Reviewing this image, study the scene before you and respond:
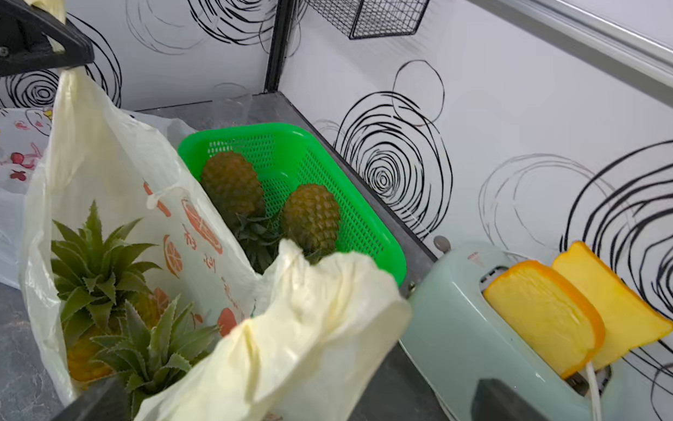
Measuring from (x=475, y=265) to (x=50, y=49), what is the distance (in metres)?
0.49

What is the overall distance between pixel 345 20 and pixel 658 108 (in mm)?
507

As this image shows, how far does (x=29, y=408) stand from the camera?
0.38m

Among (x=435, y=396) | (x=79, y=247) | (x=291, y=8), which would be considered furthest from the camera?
(x=291, y=8)

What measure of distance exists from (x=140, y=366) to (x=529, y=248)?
590mm

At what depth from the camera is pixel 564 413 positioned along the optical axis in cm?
40.9

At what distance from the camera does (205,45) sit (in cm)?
82.4

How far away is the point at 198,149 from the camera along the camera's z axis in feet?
1.97

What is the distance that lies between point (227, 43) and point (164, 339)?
77.0cm

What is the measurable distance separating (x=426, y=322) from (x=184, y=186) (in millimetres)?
365

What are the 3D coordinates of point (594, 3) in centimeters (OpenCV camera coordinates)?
(31.8, -24.2, 47.7)

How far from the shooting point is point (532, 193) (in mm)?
608

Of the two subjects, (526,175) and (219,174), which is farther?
(526,175)

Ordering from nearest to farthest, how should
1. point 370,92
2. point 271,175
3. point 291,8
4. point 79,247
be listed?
point 79,247 < point 271,175 < point 370,92 < point 291,8

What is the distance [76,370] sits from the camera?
1.008 ft

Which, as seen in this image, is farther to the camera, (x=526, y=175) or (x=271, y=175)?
(x=271, y=175)

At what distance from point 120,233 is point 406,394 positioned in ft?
1.39

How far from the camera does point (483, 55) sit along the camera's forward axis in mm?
603

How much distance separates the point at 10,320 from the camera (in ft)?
1.39

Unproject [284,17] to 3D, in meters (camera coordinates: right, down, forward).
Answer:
(-0.135, -0.458, 0.892)

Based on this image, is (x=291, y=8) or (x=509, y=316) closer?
(x=509, y=316)

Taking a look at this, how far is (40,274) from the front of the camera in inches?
9.50

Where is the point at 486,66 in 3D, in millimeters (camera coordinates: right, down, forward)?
(238, -219, 604)
